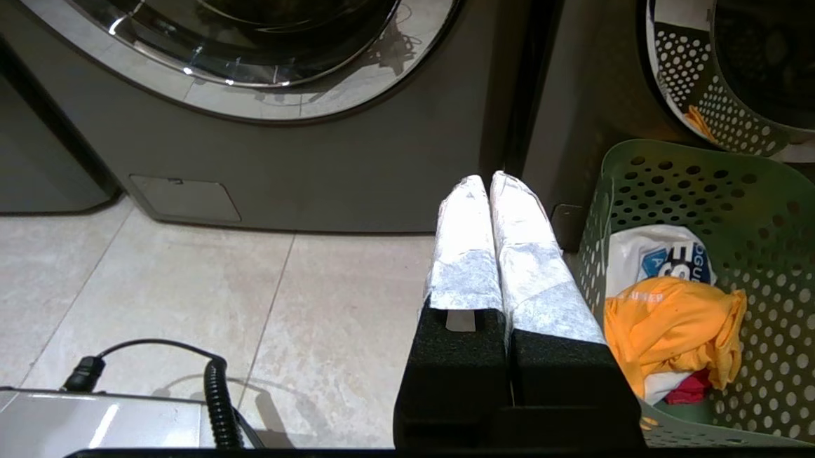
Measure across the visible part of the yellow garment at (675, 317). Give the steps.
Actual span ≈ 13.1 cm
Edges: (671, 277), (681, 371)
Span in the image = √((681 − 671)² + (371 − 277)²) = 95 px
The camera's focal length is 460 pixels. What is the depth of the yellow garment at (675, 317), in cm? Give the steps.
Depth = focal length × actual span ÷ span in the image = 460 × 13.1 ÷ 95 = 63.4 cm
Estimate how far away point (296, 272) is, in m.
0.826
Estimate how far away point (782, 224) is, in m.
0.632
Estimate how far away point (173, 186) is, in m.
0.772
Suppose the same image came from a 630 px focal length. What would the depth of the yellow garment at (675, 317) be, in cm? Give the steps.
Depth = focal length × actual span ÷ span in the image = 630 × 13.1 ÷ 95 = 86.9 cm
